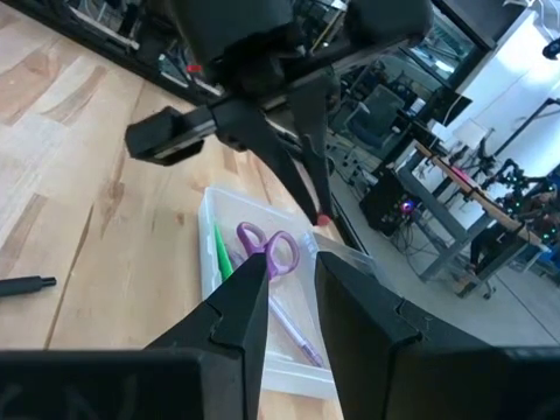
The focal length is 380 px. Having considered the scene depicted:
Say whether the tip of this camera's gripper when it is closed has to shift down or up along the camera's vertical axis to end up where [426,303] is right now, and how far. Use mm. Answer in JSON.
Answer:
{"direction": "down", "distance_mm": 662}

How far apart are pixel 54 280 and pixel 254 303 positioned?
0.706 ft

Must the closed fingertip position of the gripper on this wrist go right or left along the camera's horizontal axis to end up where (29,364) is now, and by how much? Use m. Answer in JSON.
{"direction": "left", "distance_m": 0.029}

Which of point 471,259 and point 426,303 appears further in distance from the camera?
point 471,259

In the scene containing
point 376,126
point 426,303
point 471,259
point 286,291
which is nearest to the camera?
point 286,291

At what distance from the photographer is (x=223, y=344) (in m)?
0.059

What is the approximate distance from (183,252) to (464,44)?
4.838 m

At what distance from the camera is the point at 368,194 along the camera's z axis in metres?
3.618

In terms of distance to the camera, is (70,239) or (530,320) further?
(530,320)

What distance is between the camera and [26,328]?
206mm

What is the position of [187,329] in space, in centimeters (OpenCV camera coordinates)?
(-1.6, 2.0, 6.4)

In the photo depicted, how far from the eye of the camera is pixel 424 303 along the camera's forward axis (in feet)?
9.144

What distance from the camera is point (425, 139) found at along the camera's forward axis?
356.1 cm

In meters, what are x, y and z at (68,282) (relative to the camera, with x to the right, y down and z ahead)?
(-0.141, 0.048, 0.246)

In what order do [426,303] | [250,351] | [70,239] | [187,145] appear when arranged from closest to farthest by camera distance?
[250,351] < [187,145] < [70,239] < [426,303]

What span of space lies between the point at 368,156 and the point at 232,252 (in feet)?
13.244

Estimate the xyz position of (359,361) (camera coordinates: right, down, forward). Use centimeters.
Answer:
(1.6, 3.0, 7.7)

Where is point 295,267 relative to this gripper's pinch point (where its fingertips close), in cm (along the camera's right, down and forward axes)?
(1.1, 4.4, 30.2)

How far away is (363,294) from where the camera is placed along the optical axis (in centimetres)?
8.0

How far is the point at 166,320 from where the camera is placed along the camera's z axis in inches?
10.68

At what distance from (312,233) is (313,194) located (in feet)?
0.713

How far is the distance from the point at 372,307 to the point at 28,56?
552 millimetres

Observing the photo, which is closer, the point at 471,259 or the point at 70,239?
the point at 70,239

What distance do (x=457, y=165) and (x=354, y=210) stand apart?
0.997 meters

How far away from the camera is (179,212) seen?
0.390 m

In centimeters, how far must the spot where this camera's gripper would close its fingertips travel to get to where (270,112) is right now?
14.6

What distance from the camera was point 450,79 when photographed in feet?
14.225
